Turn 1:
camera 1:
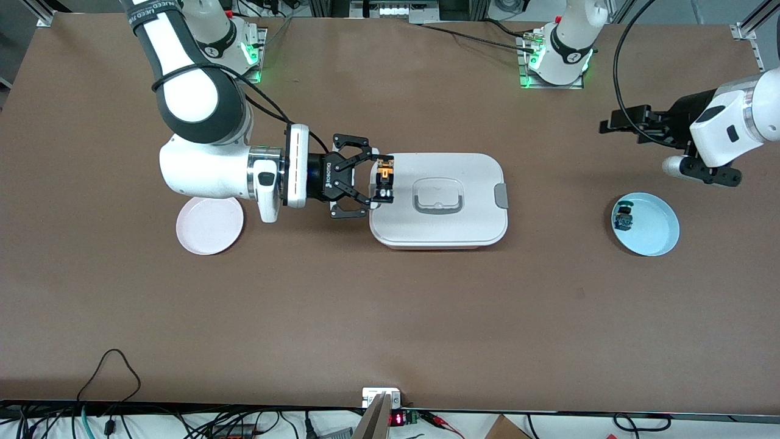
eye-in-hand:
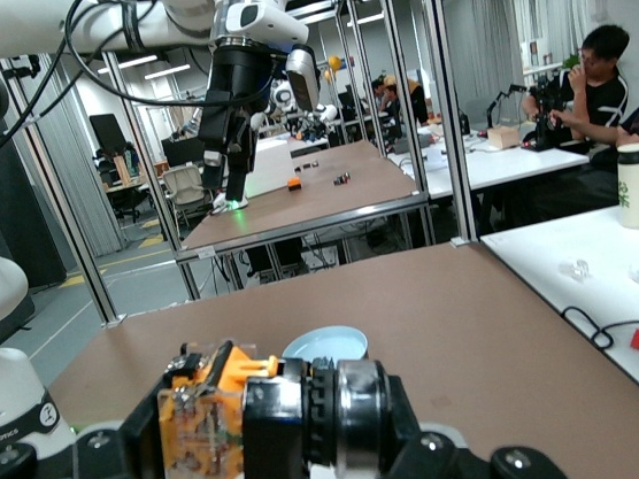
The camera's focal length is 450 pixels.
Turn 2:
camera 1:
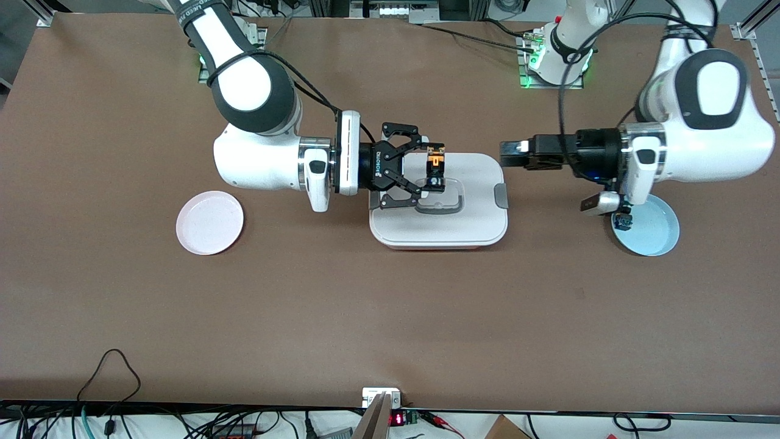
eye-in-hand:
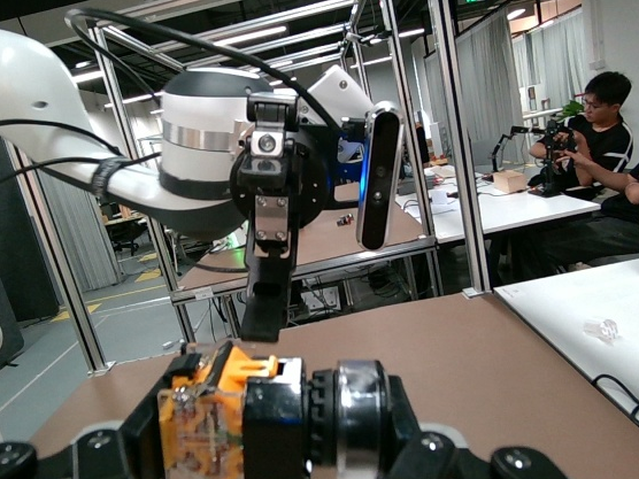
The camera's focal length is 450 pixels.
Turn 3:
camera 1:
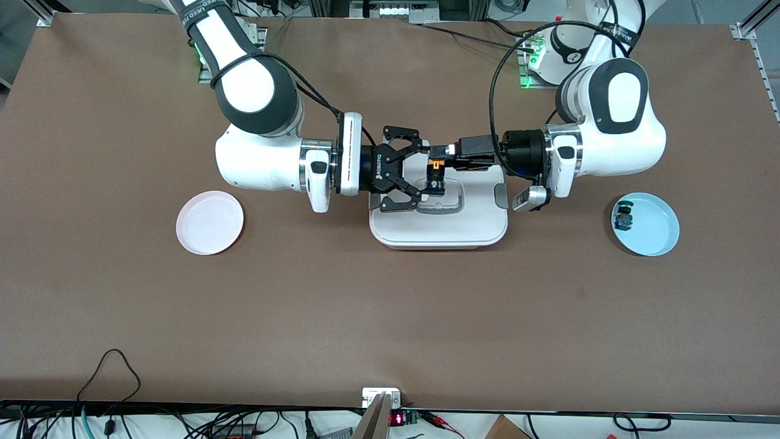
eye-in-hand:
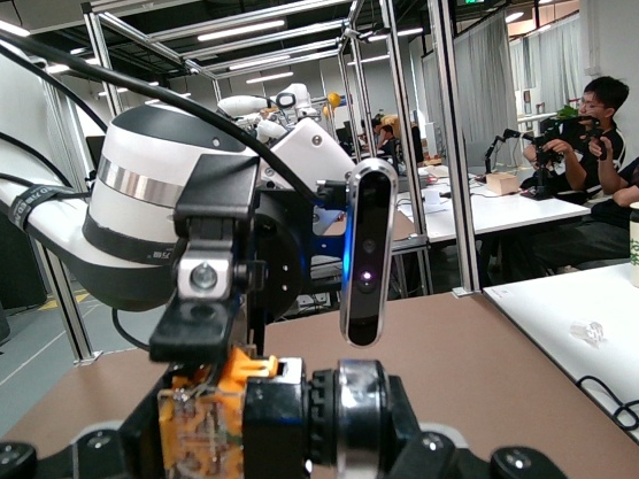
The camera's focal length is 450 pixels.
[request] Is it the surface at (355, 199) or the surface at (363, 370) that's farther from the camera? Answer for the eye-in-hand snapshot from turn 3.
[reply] The surface at (355, 199) is farther.
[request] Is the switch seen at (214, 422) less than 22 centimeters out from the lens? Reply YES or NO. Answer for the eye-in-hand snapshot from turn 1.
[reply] YES
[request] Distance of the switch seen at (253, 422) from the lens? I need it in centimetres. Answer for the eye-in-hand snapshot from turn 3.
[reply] Roughly 12.2 centimeters.
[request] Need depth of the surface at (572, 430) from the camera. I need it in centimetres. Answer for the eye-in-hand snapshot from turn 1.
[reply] Approximately 62.6 centimeters.
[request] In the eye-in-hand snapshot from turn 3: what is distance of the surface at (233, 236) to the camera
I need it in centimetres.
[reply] Roughly 14.8 centimeters.
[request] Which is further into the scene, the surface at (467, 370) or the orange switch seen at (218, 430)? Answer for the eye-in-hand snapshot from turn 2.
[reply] the surface at (467, 370)
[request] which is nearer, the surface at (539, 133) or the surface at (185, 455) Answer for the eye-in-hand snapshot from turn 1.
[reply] Looks like the surface at (185, 455).
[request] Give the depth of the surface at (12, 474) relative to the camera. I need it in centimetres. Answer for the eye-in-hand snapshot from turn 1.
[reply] The depth is 9.9 centimeters.
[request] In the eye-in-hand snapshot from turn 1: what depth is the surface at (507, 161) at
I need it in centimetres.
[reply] That's 226.4 centimeters.
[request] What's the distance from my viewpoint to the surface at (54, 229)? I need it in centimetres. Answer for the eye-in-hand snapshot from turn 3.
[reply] 32.2 centimeters.
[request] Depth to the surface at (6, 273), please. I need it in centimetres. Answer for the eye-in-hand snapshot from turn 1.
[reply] Close to 74.1 centimeters.
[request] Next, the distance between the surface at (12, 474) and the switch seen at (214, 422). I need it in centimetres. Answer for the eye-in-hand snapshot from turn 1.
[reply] I'd say 4.7 centimeters.
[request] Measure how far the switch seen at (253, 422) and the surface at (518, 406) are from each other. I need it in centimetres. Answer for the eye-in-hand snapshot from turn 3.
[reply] Roughly 80.1 centimeters.
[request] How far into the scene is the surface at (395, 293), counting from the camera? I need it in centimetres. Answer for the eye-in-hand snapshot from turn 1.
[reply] Looks like 114.5 centimeters.
